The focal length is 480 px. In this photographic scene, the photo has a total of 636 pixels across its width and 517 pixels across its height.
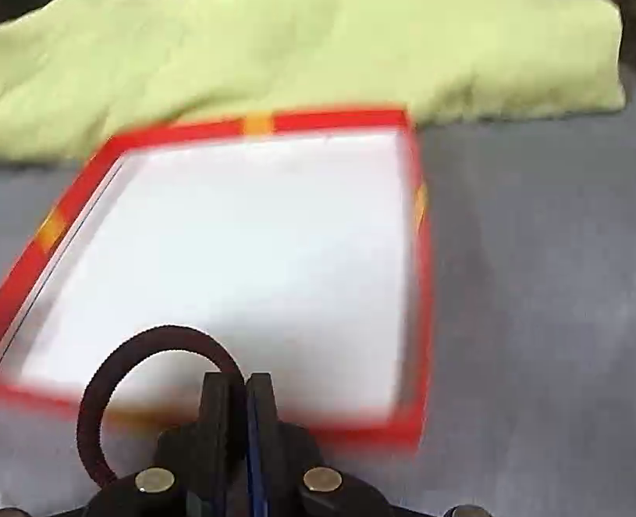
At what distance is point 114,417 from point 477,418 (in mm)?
178

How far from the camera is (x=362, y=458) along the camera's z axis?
0.197 m

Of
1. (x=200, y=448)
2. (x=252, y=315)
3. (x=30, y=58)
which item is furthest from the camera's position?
(x=30, y=58)

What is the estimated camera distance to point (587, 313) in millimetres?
240

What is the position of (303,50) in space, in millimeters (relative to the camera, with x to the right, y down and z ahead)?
(-8, -192, 417)

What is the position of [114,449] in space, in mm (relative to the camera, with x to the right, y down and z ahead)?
(-98, 96, 208)

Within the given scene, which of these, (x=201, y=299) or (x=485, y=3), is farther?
(x=485, y=3)

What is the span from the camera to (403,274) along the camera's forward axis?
268 millimetres

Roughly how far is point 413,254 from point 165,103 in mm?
259

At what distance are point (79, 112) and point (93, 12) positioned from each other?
0.988 ft

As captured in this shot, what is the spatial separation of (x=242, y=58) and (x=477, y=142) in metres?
0.217

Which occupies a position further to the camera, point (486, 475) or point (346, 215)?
point (346, 215)

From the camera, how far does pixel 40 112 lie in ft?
1.251

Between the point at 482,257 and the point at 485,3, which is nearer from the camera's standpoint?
the point at 482,257

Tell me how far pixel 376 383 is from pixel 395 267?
76mm

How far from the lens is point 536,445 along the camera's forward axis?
19.0cm

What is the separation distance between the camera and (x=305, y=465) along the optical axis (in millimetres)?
90

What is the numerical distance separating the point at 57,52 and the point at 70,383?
39.3 centimetres

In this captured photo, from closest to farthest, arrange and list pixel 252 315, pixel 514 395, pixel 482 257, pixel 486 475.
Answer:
1. pixel 486 475
2. pixel 514 395
3. pixel 252 315
4. pixel 482 257

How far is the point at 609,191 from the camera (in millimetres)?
313

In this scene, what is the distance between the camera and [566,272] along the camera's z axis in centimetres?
26.4

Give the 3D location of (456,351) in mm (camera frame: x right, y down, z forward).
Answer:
(71, 46, 234)

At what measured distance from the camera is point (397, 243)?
0.287 metres
